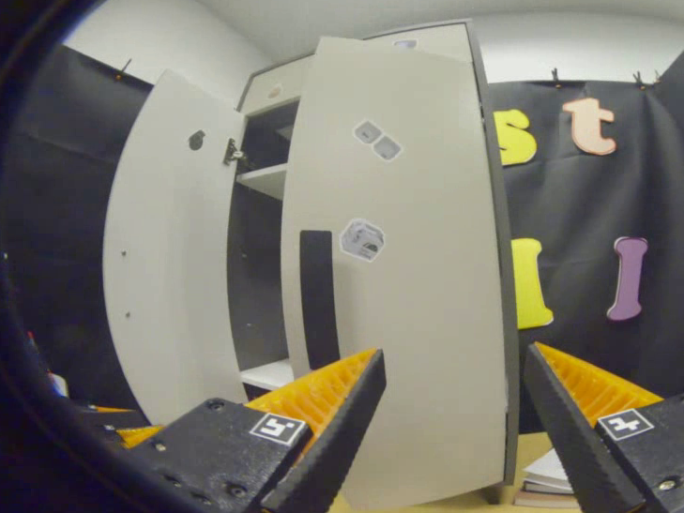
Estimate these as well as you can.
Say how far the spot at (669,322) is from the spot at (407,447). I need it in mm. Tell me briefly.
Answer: That's roughly 854 mm.
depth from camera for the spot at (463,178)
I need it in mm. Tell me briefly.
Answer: That's 348 mm.
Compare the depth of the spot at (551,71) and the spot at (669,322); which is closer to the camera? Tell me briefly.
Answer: The spot at (669,322), it seems.
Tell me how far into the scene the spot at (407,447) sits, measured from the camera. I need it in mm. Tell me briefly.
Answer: Close to 343 mm.
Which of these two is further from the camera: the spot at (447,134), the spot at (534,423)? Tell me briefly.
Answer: The spot at (534,423) is deeper.
